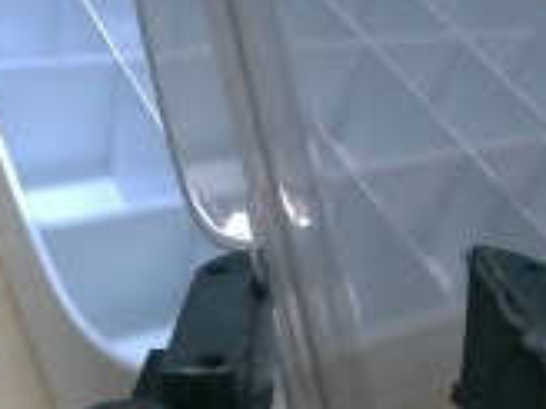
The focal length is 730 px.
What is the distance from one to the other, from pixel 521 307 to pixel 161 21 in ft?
0.399

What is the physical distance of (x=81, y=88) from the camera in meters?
0.289

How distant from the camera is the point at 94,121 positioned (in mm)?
299

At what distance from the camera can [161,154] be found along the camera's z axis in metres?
0.296

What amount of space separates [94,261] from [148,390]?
0.174 meters

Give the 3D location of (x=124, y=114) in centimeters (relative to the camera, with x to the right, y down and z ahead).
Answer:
(-5.9, -3.5, 29.6)

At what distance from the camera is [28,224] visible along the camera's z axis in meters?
0.186

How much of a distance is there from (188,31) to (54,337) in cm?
8.7

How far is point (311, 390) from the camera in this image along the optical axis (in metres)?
0.094

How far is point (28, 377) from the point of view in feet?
0.793

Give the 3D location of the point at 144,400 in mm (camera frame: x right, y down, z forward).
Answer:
(-13, 20, 74)

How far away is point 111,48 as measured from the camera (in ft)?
0.938

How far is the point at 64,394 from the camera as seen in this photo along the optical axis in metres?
0.206

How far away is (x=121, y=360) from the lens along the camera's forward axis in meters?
0.165

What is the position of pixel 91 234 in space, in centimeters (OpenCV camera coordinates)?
(-5.8, 1.0, 23.6)
